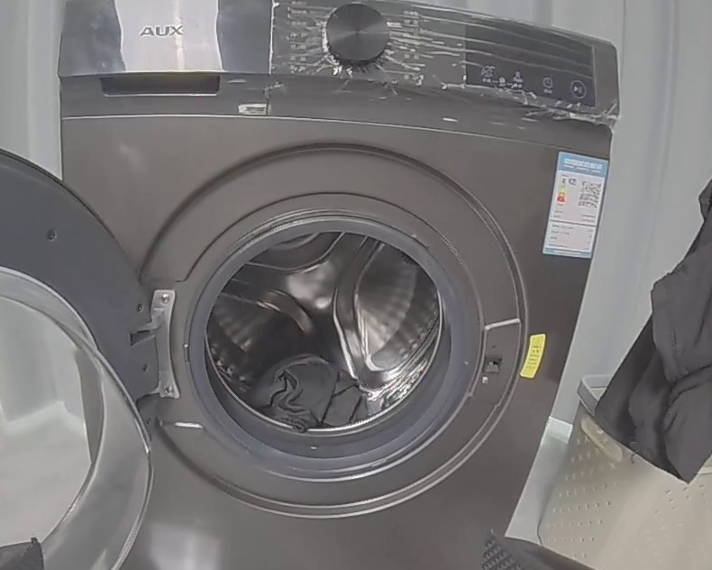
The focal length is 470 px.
Need depth of pixel (134, 181) from the camera. Answer in cm. Tell me briefly.
It's about 43.9 cm away.

Need depth of pixel (497, 350) from the camera. Answer in cm. Tell me briefly.
It's about 56.3 cm away.

Need depth of pixel (570, 289) from the camera. Answer in cm. Tell me briefly.
It's about 54.7 cm away.

Need depth of pixel (404, 218) from the camera. Answer in cm. Tell me briefly.
It's about 50.3 cm away.

Need depth of pixel (569, 389) from the camera. Answer in cm. Tell me briefly.
It's about 130.9 cm away.

Need depth of pixel (471, 463) from the camera. Answer in cm. Tell me briefly.
It's about 60.1 cm away.

Are the camera and pixel (291, 18) separated by more than 76 cm? True or false?
False

